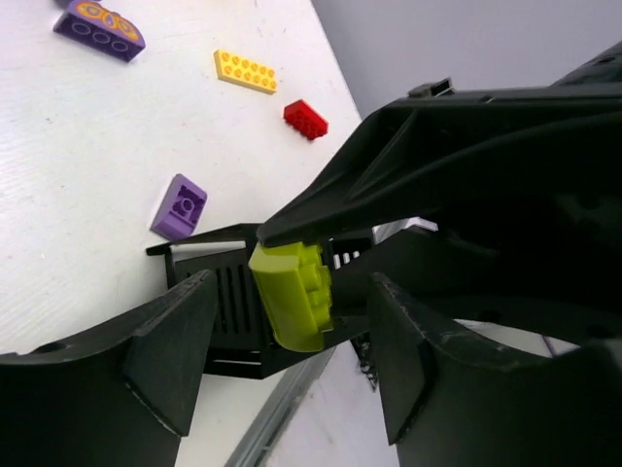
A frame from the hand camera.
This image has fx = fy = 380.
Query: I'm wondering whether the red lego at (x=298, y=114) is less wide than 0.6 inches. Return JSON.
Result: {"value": false}
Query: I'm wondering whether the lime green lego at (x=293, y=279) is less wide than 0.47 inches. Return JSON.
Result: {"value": false}
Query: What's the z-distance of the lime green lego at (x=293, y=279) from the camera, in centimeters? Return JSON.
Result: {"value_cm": 12.3}
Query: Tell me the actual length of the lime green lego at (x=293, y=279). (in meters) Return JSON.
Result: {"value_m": 0.037}
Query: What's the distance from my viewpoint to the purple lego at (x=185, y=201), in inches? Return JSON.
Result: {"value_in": 14.4}
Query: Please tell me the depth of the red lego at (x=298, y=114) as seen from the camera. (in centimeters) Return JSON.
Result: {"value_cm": 52.5}
